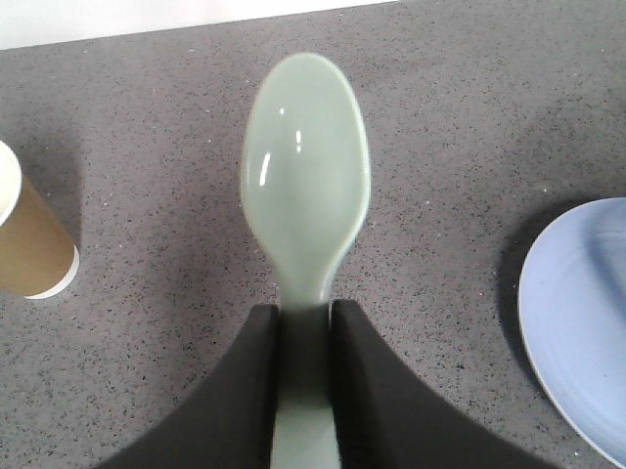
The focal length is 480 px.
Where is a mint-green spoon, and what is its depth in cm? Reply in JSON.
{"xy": [305, 168], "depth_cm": 12.9}
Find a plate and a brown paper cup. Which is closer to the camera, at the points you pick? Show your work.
Plate: at (572, 282), depth: about 40.1 cm
Brown paper cup: at (37, 249), depth: about 34.6 cm
Depths: 34.6 < 40.1
Closer: brown paper cup
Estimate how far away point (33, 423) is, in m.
0.357
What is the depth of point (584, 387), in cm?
36.5
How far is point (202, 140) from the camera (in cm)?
47.1
